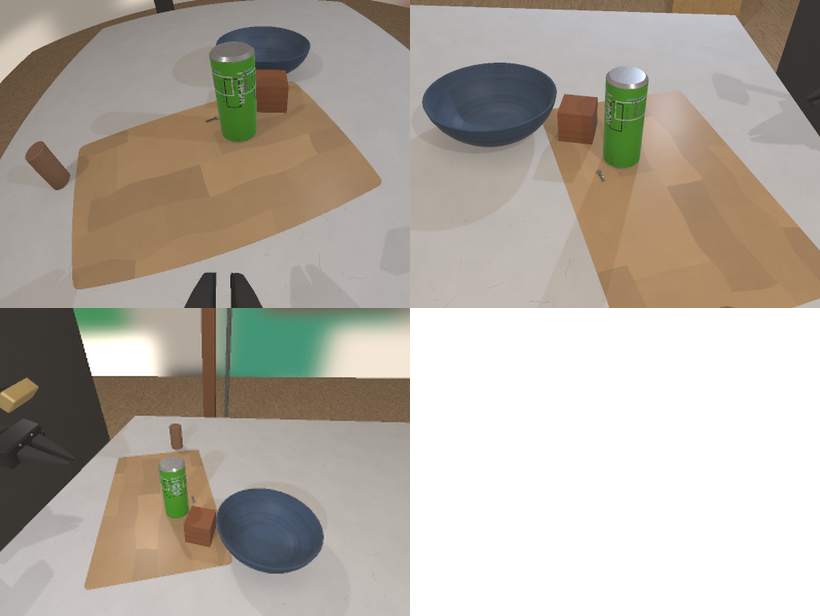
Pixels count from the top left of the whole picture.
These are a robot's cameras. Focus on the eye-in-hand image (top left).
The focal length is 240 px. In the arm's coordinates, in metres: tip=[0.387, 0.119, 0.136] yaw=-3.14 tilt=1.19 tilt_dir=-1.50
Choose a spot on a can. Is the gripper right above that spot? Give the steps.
Can: pixel (235, 89)
Where the gripper would land if it went straight down: (233, 296)
Error right in the picture ≈ 0.009 m
Error up in the picture ≈ 0.205 m
Picture right, in the arm's axes = (cos(yaw), sin(yaw)) = (cos(-3.14), sin(-3.14)) = (-1.000, -0.002)
Picture up, in the arm's axes = (-sin(yaw), cos(yaw)) = (0.002, -1.000)
Move = error right × picture right + error up × picture up = 0.009 × (-1.000, -0.002) + 0.205 × (0.002, -1.000) = (-0.009, -0.205) m
Goal = tip + move = (0.387, 0.119) + (-0.009, -0.205) = (0.378, -0.086) m
Length of the move = √((-0.009)² + (-0.205)²) = 0.205 m
Lined up (within 0.02 m)? 0.205 ≥ 0.02, so no
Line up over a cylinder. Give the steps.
Cylinder: pixel (48, 165)
Where the gripper would land if it went straight down: (233, 296)
Error right in the picture ≈ -0.267 m
Error up in the picture ≈ 0.142 m
Picture right, in the arm's axes = (cos(yaw), sin(yaw)) = (cos(-3.14), sin(-3.14)) = (-1.000, -0.002)
Picture up, in the arm's axes = (-sin(yaw), cos(yaw)) = (0.002, -1.000)
Move = error right × picture right + error up × picture up = -0.267 × (-1.000, -0.002) + 0.142 × (0.002, -1.000) = (0.267, -0.141) m
Goal = tip + move = (0.387, 0.119) + (0.267, -0.141) = (0.654, -0.022) m
Length of the move = √(0.267² + (-0.141)²) = 0.302 m
Already lined up (within 0.02 m)? 0.302 ≥ 0.02, so no
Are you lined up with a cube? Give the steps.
Cube: pixel (272, 91)
Where the gripper would land if it went straight down: (233, 296)
Error right in the picture ≈ 0.064 m
Error up in the picture ≈ 0.271 m
Picture right, in the arm's axes = (cos(yaw), sin(yaw)) = (cos(-3.14), sin(-3.14)) = (-1.000, -0.002)
Picture up, in the arm's axes = (-sin(yaw), cos(yaw)) = (0.002, -1.000)
Move = error right × picture right + error up × picture up = 0.064 × (-1.000, -0.002) + 0.271 × (0.002, -1.000) = (-0.063, -0.271) m
Goal = tip + move = (0.387, 0.119) + (-0.063, -0.271) = (0.324, -0.152) m
Length of the move = √((-0.063)² + (-0.271)²) = 0.278 m
Lined up (within 0.02 m)? 0.278 ≥ 0.02, so no
